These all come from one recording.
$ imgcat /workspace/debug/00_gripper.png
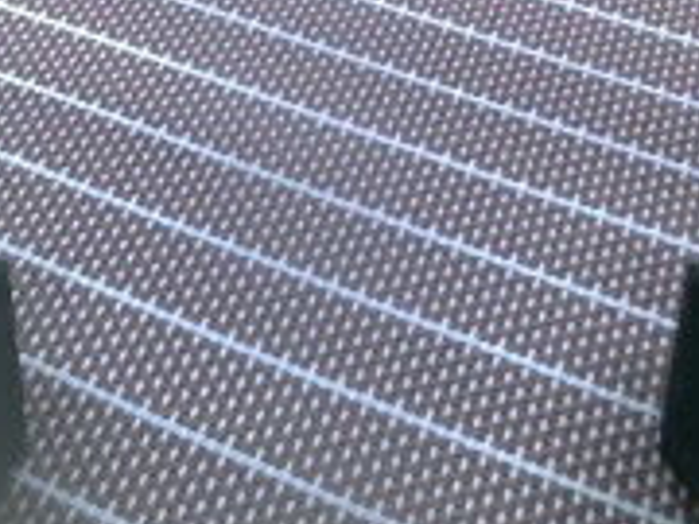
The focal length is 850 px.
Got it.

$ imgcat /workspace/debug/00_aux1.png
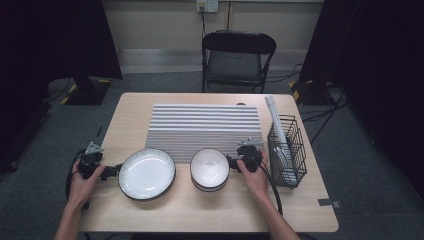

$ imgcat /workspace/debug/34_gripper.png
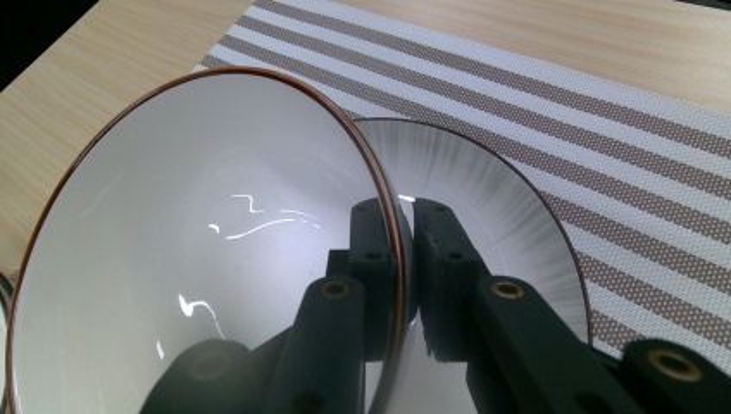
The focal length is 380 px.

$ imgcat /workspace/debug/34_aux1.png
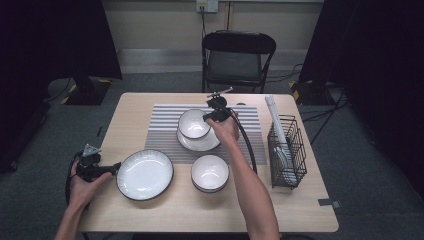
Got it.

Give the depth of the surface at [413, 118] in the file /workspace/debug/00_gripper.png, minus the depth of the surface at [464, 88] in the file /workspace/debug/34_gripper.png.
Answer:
-10.5 centimetres.
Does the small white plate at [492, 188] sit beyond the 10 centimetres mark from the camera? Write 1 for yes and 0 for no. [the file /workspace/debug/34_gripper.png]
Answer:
1
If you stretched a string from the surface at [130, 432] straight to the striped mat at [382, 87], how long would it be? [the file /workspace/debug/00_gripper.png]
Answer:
About 6.4 centimetres.
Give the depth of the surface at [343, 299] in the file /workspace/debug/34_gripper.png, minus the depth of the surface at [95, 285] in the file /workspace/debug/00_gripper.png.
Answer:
-4.3 centimetres.
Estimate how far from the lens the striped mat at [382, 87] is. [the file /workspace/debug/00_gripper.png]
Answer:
About 13.0 centimetres.
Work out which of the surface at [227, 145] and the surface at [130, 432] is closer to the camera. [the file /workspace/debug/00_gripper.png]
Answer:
The surface at [130, 432].
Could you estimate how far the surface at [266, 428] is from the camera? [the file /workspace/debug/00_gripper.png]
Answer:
About 10.3 centimetres.
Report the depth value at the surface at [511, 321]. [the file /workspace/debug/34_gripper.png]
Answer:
About 6.1 centimetres.
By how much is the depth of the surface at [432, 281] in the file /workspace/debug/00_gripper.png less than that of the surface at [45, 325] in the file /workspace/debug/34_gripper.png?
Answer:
2.8 centimetres.
